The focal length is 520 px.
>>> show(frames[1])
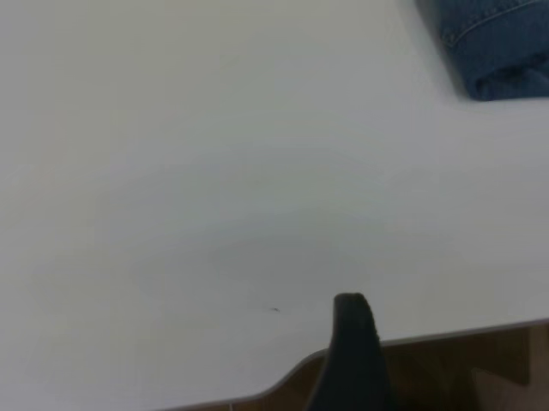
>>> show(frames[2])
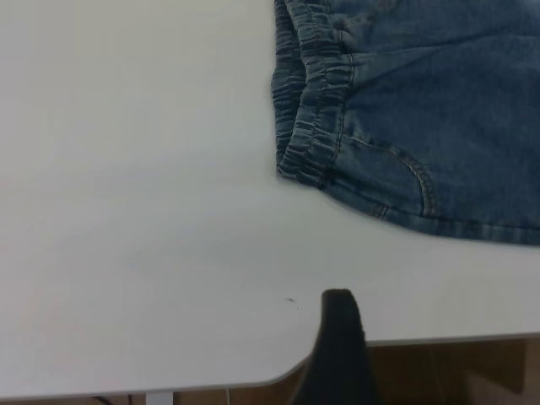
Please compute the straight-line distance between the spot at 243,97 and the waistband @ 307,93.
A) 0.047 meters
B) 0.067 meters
B
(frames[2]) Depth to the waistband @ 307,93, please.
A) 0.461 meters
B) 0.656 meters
A
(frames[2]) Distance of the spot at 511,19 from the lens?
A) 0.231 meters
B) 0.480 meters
B
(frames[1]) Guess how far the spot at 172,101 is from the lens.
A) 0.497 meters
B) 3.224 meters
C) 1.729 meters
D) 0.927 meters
A
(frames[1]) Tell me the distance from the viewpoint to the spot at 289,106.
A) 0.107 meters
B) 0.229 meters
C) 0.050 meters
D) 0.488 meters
D
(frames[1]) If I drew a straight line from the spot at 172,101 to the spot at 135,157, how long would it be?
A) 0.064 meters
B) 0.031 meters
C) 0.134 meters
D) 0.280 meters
A
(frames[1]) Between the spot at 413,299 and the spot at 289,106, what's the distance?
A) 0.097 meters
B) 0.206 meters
B
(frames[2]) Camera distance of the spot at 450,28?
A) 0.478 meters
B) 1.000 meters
A
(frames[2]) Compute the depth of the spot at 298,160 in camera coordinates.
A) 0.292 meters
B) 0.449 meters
B
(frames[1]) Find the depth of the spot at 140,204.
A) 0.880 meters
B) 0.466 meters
B
